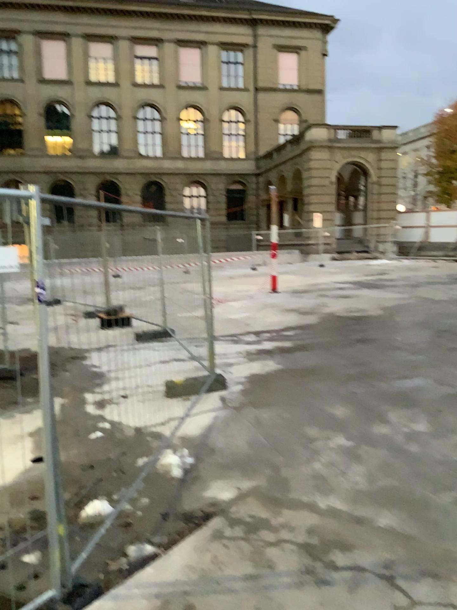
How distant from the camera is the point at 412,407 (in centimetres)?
489

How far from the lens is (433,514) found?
3092mm

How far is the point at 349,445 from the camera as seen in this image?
13.6 feet

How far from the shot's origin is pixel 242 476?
374 centimetres

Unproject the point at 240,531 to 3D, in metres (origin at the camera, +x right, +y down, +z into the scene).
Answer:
(0.08, 1.37, 2.98)

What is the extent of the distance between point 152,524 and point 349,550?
1194 mm

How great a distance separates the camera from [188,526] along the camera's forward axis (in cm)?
308

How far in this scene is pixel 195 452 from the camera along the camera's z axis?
4.21 meters

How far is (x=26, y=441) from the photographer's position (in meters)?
4.72

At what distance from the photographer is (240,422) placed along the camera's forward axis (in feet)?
15.7

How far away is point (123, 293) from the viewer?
315cm

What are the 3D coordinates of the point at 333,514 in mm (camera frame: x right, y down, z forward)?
(653, 1335, 3123)

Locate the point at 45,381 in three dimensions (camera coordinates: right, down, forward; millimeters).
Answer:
(-797, 363, 2213)

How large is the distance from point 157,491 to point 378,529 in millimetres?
1529
